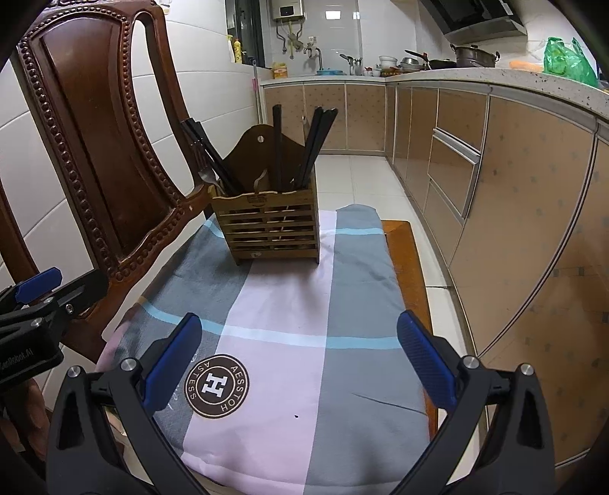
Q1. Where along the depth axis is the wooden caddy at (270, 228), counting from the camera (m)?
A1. 0.323

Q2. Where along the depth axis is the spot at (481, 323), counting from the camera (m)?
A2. 0.514

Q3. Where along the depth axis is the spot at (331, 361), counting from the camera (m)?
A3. 0.224

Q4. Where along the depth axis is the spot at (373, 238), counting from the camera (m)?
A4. 0.368

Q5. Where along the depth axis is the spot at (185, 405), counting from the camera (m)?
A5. 0.189

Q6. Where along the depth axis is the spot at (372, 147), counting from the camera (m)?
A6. 2.016

